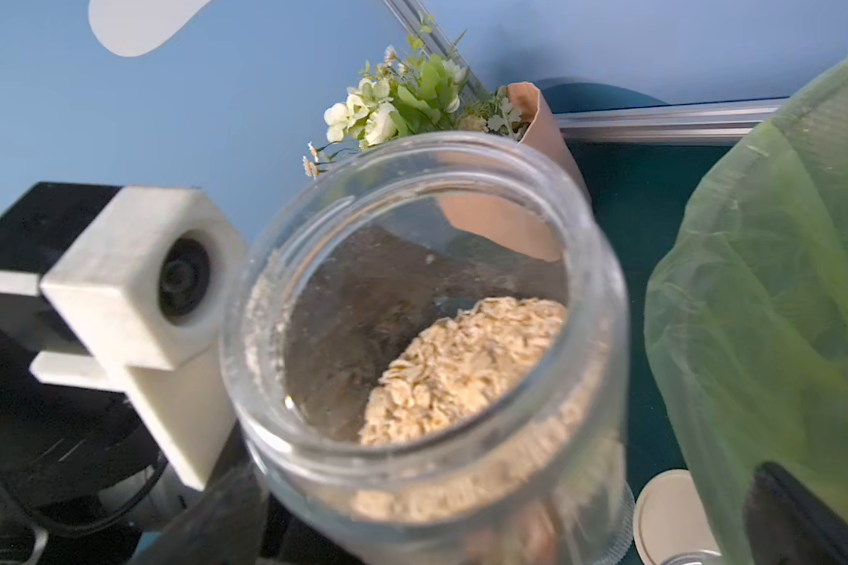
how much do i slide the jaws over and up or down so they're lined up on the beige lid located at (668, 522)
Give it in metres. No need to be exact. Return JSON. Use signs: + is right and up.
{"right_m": 0.14, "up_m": -0.30}
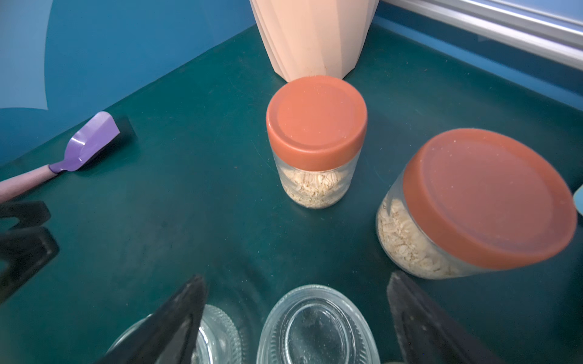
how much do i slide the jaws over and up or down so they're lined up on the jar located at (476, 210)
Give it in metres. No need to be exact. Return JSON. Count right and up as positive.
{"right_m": 0.10, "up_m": 0.02}
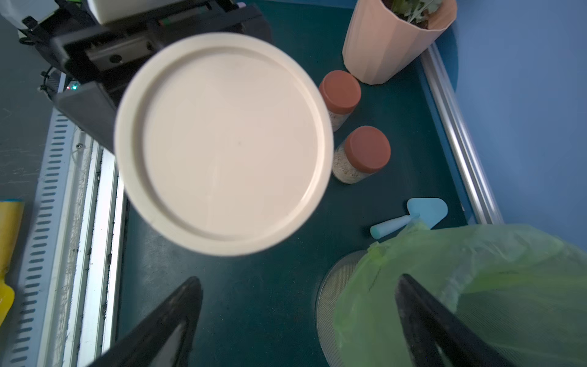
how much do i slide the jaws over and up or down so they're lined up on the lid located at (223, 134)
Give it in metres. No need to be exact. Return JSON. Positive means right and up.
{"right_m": -0.03, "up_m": 0.06}
